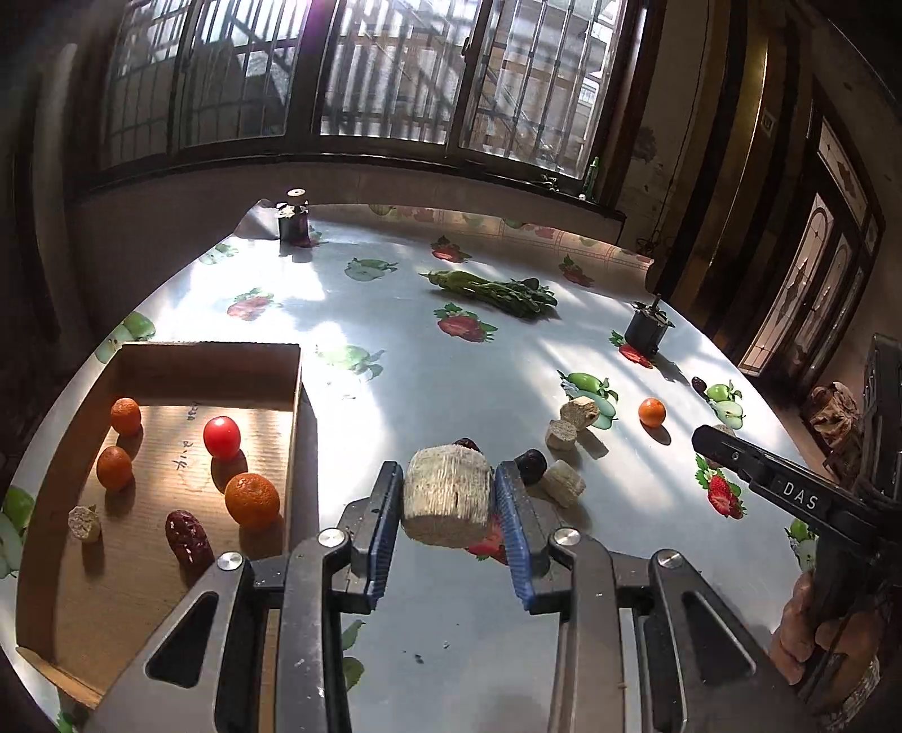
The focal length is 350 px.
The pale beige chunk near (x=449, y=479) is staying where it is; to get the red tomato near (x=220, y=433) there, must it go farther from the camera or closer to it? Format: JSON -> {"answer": "closer"}
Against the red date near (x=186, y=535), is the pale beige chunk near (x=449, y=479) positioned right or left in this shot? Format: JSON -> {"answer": "right"}
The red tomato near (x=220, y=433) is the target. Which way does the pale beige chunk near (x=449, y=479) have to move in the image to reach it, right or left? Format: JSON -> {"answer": "left"}
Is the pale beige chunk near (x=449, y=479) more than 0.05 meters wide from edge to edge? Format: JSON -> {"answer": false}
